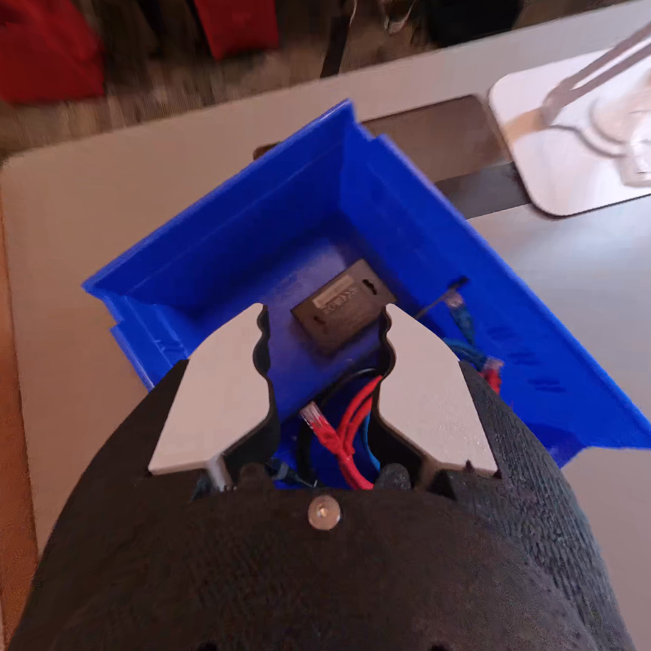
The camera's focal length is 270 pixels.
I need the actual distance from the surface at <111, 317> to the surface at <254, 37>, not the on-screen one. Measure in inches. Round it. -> 59 in.
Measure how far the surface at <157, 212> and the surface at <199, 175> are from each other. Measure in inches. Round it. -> 2 in.
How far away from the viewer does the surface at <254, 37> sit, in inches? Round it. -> 45 in.
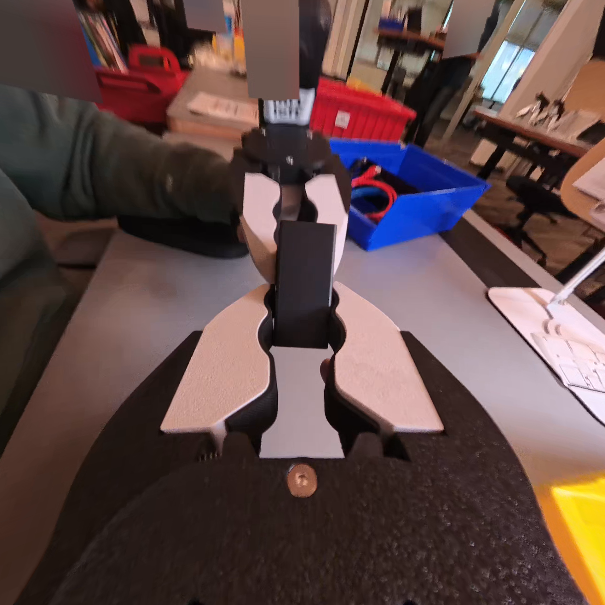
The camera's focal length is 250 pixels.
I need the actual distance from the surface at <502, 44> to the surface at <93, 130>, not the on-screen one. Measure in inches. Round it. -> 253 in.
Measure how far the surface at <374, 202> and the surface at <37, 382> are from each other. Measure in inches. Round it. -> 22 in.
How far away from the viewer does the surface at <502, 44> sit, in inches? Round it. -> 159 in.
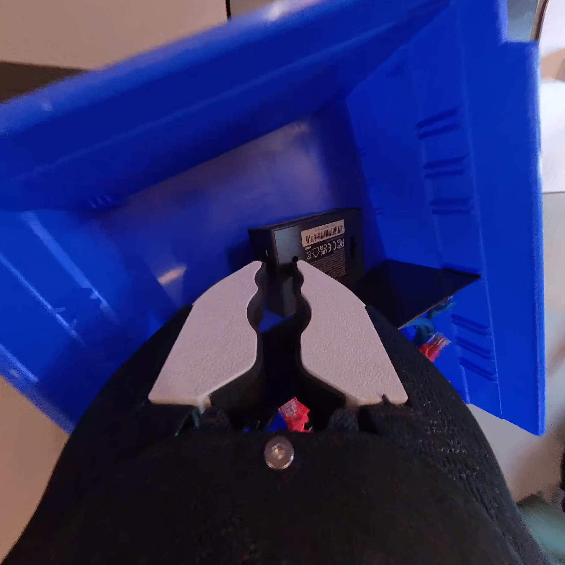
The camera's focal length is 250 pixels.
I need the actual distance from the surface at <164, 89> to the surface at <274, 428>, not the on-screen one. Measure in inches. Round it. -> 7 in.
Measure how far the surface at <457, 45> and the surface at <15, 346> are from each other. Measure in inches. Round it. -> 8 in.
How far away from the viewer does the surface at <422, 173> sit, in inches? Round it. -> 6 in.
